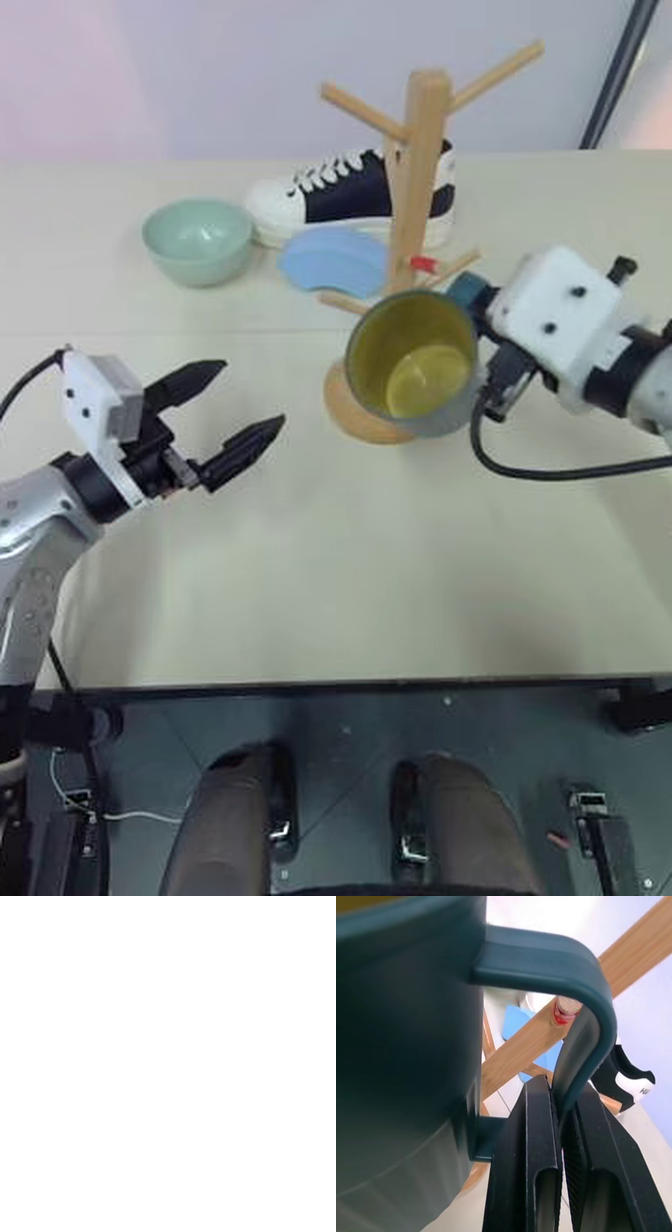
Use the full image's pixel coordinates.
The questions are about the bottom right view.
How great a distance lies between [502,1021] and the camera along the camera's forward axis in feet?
1.542

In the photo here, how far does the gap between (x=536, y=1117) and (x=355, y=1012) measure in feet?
0.148

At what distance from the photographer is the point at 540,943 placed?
6.3 centimetres

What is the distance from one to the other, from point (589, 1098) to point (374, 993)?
0.057 meters

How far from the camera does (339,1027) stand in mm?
53

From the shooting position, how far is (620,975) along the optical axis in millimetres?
144

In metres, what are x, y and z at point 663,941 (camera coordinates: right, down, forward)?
(0.079, -0.061, 0.131)

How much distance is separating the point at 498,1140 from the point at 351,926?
0.052 metres

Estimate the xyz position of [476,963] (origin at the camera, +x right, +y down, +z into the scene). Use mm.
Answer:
(-6, -21, 59)

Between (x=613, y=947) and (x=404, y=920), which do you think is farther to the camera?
(x=613, y=947)

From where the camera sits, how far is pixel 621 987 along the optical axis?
0.150 meters

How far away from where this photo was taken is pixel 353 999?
0.052 meters

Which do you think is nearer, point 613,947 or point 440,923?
point 440,923

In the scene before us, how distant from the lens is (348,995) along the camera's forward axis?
0.051m

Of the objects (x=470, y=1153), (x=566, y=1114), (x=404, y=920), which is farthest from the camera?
(x=470, y=1153)

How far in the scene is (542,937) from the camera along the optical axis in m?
0.067

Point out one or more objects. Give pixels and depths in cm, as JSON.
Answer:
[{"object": "red-tipped peg", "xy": [565, 1011], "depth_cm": 15.3}]
